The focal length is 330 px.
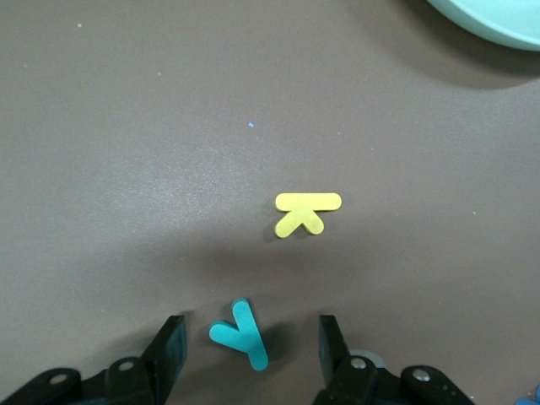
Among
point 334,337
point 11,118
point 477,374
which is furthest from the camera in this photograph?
point 477,374

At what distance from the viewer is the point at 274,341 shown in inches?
6.54

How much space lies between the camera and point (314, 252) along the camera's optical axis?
0.171 meters

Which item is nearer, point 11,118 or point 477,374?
point 11,118

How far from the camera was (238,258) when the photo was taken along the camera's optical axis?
0.165 meters

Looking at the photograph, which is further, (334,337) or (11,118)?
(11,118)

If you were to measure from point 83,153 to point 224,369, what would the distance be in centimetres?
12.6

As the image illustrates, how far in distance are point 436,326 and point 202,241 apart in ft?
0.443

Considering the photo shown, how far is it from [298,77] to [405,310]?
0.453ft

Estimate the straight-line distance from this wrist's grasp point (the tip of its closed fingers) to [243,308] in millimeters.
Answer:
15

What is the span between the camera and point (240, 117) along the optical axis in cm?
16.9

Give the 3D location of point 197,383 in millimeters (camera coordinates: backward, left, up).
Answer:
(-160, 37, -87)

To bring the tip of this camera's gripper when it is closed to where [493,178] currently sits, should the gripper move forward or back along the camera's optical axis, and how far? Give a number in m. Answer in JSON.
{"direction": "forward", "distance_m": 0.024}

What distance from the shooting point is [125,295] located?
0.157 metres

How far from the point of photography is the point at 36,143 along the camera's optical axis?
15.4cm

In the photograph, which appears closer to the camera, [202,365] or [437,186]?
[202,365]

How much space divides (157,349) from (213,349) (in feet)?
0.143

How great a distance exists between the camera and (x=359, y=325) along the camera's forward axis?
17.3 centimetres

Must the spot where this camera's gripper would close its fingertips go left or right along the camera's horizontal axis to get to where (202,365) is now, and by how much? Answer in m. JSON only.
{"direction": "left", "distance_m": 0.024}

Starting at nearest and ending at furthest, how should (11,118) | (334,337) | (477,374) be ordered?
(334,337) < (11,118) < (477,374)

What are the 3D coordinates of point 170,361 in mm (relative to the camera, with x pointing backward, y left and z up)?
(-135, 42, -64)

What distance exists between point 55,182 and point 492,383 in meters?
0.254

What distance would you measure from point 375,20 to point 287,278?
15.1 centimetres

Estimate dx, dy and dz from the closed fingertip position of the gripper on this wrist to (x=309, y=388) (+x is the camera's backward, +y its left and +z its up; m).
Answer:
(-0.003, -0.029, -0.032)

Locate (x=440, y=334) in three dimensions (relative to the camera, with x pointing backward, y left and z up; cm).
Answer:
(-17.9, -9.3, -7.1)

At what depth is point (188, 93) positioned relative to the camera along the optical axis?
166mm

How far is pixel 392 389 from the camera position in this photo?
105mm
